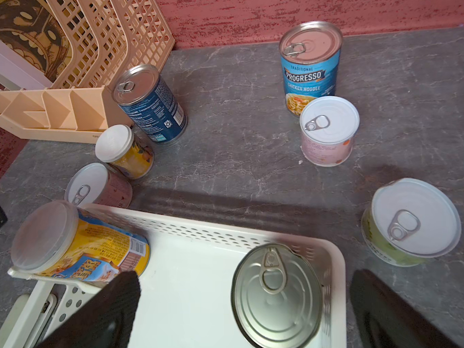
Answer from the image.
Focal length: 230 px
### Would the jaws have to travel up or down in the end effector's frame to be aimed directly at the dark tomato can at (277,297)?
Down.

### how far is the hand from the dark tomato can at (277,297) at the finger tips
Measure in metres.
0.110 metres.

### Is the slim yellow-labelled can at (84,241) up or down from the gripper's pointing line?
Down.

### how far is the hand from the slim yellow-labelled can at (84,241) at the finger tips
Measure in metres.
0.221 metres.

